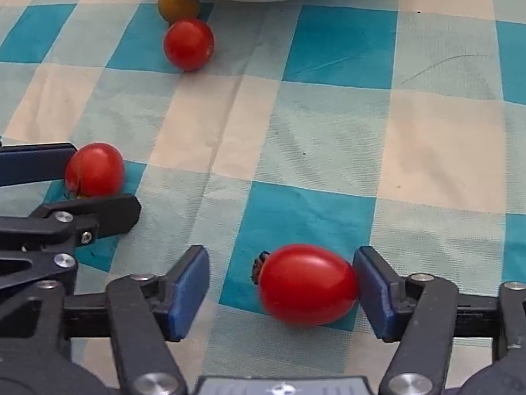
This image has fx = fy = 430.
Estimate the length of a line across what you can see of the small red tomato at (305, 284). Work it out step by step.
Real size ≈ 2.6 cm
Edge pixels: (305, 244), (305, 325)
Size in pixels = 325 - 244 = 81 px
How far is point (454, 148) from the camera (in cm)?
18.2
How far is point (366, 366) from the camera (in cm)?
14.7
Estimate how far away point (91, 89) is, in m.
0.24
